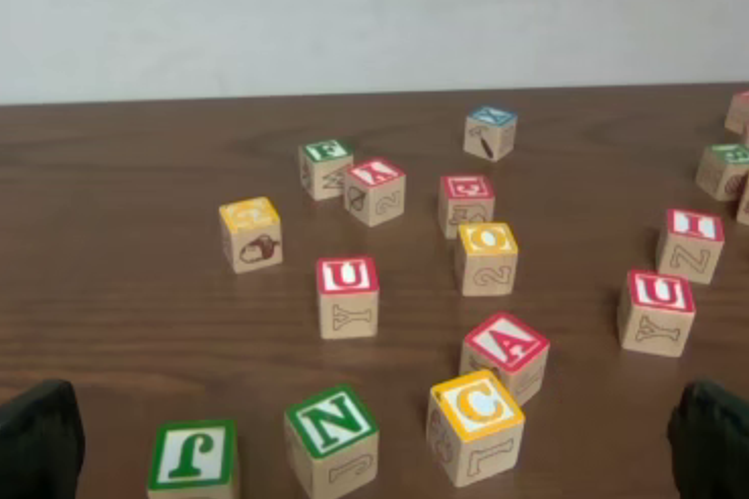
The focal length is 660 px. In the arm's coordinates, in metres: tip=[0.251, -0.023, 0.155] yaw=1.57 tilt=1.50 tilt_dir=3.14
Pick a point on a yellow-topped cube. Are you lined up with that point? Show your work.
Yellow-topped cube: at (488, 244)
Where the gripper would land if it went straight down: below the image
Error right in the image ≈ 0.069 m
Error up in the image ≈ 0.234 m
Image right, in the arm's axes = (cos(yaw), sin(yaw)) = (cos(1.57), sin(1.57)) = (0.001, 1.000)
Image up, in the arm's axes = (-sin(yaw), cos(yaw)) = (-1.000, 0.001)
Move = error right * image right + error up * image up = 0.069 * (0.001, 1.000) + 0.234 * (-1.000, 0.001) = (-0.234, 0.069) m
Target = tip + move = (0.251, -0.023) + (-0.234, 0.069) = (0.017, 0.046) m
Distance to move = sqrt((-0.234)^2 + 0.069^2) = 0.244 m
Lined up (within 0.02 m)? 0.244 >= 0.02, so no
